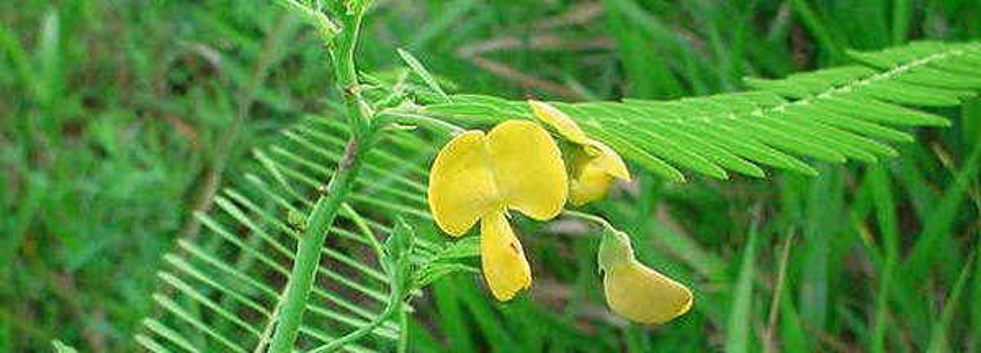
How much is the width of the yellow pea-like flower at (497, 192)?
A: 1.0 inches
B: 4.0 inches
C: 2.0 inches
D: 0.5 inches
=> D
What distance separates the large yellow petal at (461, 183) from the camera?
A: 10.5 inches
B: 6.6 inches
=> A
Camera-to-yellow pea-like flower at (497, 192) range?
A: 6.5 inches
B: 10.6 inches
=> B
